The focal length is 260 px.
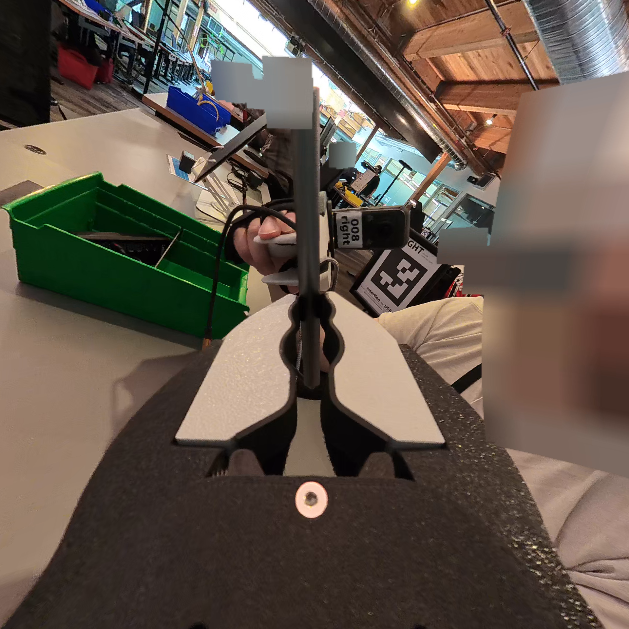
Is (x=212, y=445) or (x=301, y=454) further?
(x=301, y=454)

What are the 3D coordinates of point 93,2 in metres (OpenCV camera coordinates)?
(-2.717, -3.832, 3.240)

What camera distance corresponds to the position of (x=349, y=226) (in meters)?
0.296

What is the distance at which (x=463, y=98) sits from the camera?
491.6 centimetres

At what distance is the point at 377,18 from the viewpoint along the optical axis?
181.86 inches

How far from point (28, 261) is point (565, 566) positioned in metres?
0.649

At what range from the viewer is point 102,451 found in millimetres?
258

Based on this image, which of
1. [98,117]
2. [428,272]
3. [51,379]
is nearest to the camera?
[51,379]

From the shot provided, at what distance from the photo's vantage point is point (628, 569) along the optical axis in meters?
0.216

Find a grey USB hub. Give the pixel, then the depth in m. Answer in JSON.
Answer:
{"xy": [307, 211], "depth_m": 0.109}

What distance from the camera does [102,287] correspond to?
0.350m

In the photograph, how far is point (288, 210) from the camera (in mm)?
236

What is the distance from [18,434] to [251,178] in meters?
1.561

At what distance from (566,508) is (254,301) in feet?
1.854

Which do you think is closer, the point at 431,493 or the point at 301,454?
the point at 431,493

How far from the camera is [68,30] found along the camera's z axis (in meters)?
2.970

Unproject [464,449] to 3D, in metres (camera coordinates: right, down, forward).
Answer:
(0.035, 0.032, 0.062)

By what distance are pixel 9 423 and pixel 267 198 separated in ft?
4.953
